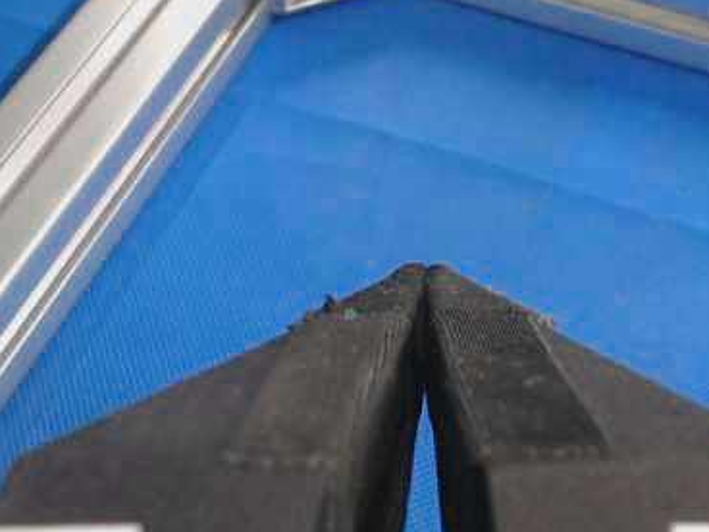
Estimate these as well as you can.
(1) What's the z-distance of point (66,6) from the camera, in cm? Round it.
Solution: 33
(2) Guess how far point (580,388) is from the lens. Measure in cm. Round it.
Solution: 10
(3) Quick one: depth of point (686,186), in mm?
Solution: 293
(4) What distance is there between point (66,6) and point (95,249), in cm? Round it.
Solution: 9
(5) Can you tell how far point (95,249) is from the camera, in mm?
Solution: 269
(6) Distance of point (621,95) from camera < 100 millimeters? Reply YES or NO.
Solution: NO.
